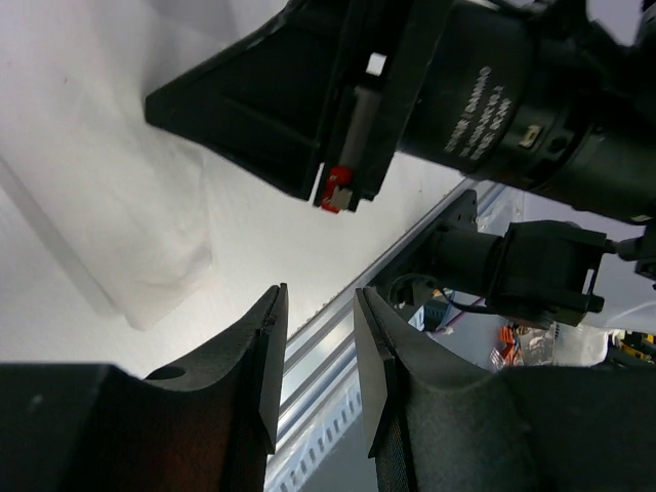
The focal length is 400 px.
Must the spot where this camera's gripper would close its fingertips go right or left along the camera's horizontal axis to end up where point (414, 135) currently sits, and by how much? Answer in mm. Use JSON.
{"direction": "right", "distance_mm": 33}

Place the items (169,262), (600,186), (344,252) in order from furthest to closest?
(344,252), (169,262), (600,186)

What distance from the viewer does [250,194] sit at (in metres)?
0.228

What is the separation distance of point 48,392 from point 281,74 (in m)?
0.132

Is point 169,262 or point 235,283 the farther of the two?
point 235,283

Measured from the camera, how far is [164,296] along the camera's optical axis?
19.8 centimetres

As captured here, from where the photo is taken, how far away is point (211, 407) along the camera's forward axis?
51 mm

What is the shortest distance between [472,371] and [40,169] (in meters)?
0.162

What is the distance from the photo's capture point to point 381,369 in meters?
0.082

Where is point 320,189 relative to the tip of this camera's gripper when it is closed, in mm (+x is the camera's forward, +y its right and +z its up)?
(1, 0, 40)

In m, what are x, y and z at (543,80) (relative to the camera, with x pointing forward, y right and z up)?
(0.123, 0.066, 0.052)

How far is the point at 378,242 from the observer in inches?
13.48

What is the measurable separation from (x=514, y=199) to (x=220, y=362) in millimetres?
615

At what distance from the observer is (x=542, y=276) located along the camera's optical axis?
31.7 centimetres

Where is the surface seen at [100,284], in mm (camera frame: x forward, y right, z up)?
(173, -99, -16)

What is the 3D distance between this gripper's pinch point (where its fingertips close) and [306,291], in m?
0.134

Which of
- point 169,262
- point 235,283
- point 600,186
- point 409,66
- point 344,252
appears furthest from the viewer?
point 344,252

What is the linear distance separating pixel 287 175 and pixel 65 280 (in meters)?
0.100

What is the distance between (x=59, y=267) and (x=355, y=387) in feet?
0.855

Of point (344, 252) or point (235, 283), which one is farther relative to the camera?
point (344, 252)

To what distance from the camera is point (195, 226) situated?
204 millimetres

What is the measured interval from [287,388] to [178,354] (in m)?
0.100

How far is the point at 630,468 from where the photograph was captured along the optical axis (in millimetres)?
29

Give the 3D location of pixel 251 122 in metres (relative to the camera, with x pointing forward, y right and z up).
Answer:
(0.155, -0.030, 0.049)

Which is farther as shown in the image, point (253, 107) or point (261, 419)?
point (253, 107)

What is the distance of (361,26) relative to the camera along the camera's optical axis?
118mm

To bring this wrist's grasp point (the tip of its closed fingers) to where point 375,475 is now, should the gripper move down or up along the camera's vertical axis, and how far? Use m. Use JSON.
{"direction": "down", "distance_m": 0.035}
